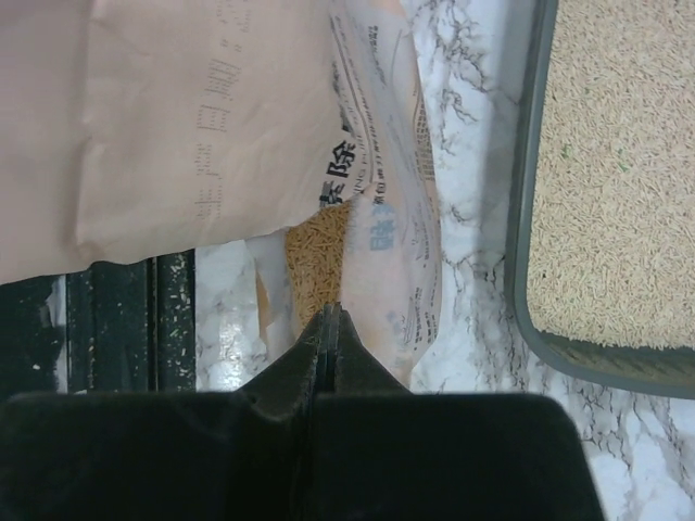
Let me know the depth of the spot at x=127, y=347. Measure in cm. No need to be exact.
About 33 cm
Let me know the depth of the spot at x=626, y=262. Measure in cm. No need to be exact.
About 34 cm
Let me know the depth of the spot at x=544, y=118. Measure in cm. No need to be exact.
About 33 cm
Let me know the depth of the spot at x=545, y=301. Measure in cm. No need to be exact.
About 33 cm
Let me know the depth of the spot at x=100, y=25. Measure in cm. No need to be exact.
About 8 cm
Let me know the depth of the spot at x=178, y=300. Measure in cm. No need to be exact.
About 34 cm
